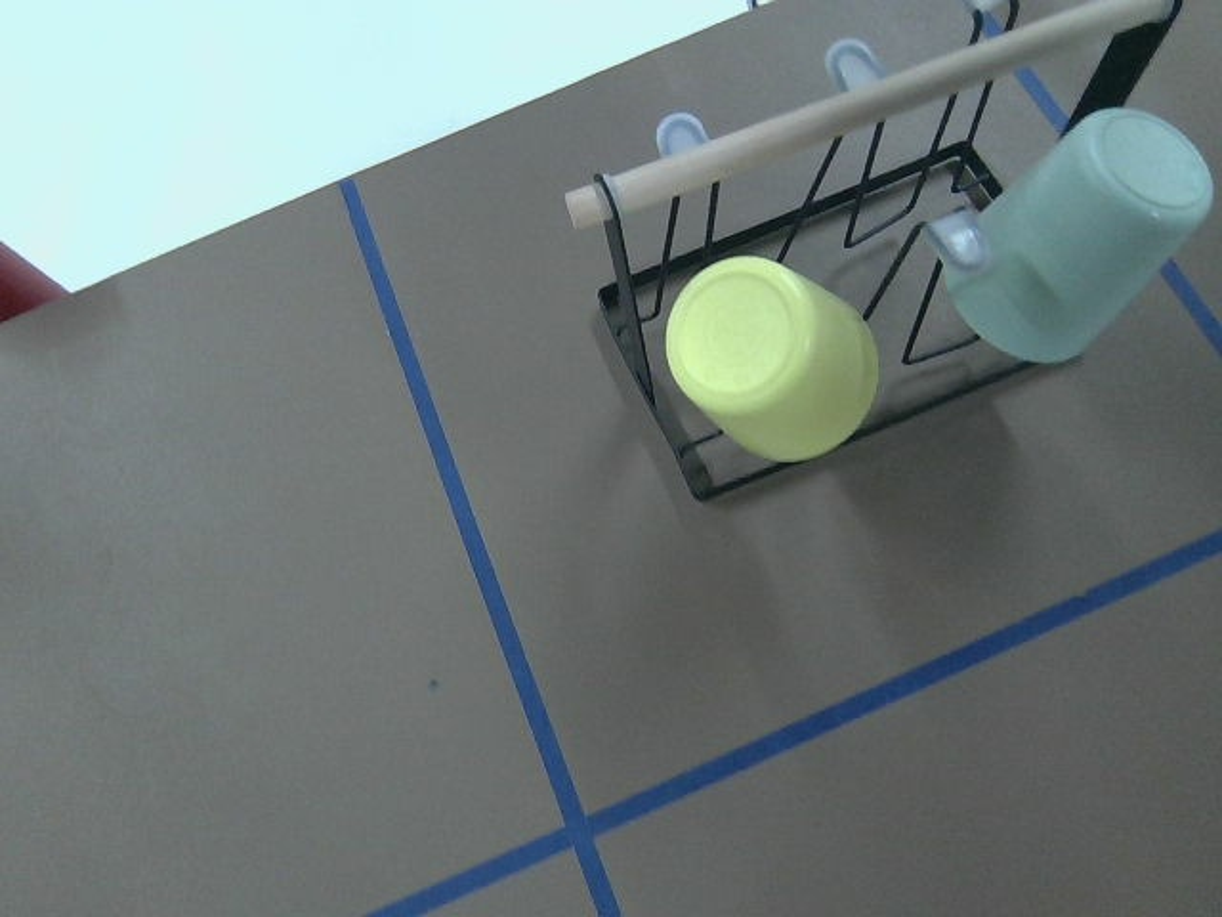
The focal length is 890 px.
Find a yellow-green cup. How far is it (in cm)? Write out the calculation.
Position in the image: (770, 352)
Edges: (723, 429), (818, 286)
Size in the image = √((818 − 723)² + (429 − 286)²) = 172 px
Actual size ≈ 6.4 cm
Depth = focal length × actual size ÷ size in the image = 890 × 6.4 ÷ 172 = 33.1 cm
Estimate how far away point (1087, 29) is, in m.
0.331
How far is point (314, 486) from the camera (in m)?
0.496
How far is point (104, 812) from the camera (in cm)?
45.3
